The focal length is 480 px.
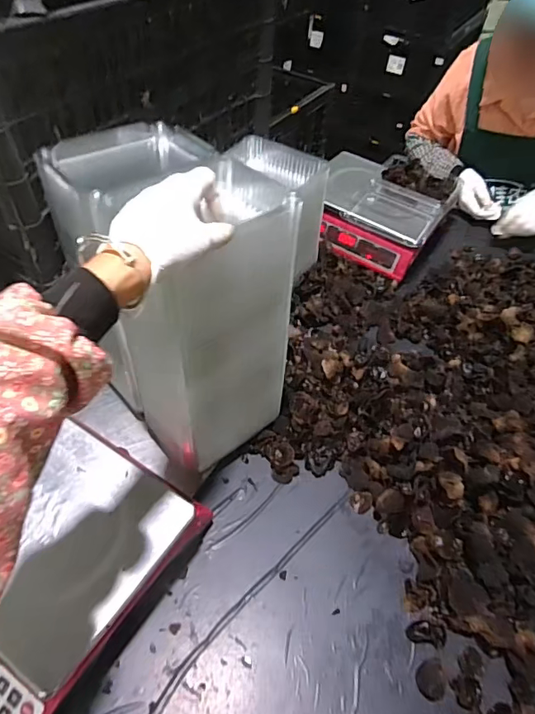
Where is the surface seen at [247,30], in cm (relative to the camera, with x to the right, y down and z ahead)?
(-3.2, -52.0, 75.8)

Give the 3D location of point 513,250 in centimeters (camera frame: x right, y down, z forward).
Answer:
(55.8, -24.0, 107.8)

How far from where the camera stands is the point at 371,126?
223.5 centimetres

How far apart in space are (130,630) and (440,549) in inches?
15.76

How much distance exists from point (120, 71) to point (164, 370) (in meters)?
0.377

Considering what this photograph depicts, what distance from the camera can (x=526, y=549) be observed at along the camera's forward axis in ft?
2.027

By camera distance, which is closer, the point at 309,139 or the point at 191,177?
the point at 191,177

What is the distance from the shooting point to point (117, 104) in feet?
1.995

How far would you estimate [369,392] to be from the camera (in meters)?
0.717

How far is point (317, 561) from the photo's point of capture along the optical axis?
2.068 feet

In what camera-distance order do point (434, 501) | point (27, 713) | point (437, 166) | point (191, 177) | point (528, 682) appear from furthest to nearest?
point (437, 166) → point (434, 501) → point (528, 682) → point (27, 713) → point (191, 177)

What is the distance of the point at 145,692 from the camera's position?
529 millimetres

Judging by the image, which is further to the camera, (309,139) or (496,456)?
(309,139)

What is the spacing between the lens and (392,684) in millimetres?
547

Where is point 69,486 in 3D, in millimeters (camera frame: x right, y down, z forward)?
(-236, 154, 568)

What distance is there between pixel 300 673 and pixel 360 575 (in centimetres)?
13.6

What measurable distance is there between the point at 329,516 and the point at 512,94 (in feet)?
3.175

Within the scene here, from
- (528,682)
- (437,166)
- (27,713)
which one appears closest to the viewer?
(27,713)

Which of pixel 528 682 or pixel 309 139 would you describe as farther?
pixel 309 139

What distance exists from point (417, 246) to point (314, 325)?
249mm

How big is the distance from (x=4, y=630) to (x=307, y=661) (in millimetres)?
332

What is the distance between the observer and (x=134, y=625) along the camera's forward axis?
1.869 feet

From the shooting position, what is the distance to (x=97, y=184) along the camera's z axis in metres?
0.586
